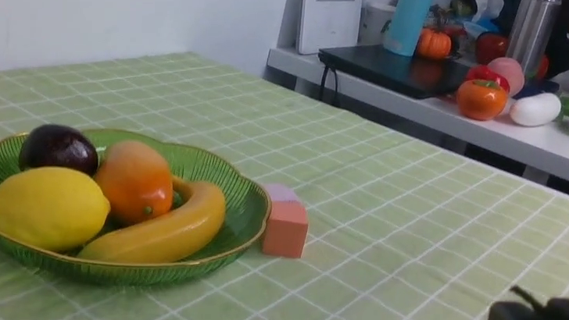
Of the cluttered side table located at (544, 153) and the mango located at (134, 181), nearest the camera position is the mango.
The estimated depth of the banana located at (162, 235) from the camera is 20.5in.
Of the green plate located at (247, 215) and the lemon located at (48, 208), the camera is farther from the green plate.
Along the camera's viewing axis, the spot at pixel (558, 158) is 44.5in out.
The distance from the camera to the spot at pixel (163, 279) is 20.4in.
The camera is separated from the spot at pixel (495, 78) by 50.1in.
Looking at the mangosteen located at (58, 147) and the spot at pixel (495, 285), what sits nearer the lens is the mangosteen located at (58, 147).
